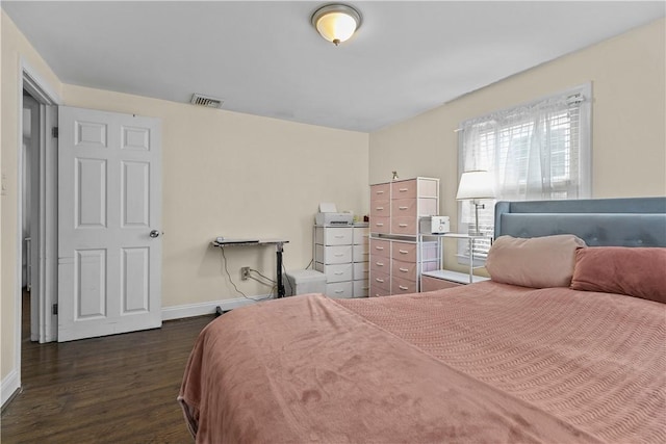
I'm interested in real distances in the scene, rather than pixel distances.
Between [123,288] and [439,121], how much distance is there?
3.77 meters

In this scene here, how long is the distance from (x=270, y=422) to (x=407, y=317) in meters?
0.92

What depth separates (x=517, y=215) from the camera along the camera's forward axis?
103 inches

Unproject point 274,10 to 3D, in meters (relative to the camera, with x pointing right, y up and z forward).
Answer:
(-0.37, 1.31, 1.95)

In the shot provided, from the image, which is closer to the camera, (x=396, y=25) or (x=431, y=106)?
(x=396, y=25)

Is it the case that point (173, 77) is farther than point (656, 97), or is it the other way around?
point (173, 77)

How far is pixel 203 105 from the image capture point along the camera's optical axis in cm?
357

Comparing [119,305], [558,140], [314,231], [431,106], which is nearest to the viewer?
[558,140]

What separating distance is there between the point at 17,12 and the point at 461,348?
3129mm

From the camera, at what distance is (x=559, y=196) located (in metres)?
2.49

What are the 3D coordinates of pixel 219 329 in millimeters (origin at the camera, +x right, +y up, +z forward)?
(-508, -477, 1394)

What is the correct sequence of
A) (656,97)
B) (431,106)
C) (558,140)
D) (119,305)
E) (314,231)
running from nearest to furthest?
(656,97) < (558,140) < (119,305) < (431,106) < (314,231)

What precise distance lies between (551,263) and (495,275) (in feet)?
1.20

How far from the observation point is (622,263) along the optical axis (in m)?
1.65

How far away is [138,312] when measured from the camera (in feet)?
10.2

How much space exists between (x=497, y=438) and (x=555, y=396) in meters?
0.32

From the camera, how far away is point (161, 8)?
6.33 feet

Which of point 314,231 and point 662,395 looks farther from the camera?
point 314,231

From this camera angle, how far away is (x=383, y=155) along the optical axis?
4.49 metres

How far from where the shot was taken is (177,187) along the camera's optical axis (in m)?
3.52

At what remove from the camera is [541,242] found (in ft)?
6.80

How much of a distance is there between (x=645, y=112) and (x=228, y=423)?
2929 mm

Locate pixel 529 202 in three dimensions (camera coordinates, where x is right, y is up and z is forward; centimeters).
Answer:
(163, 16, 261)
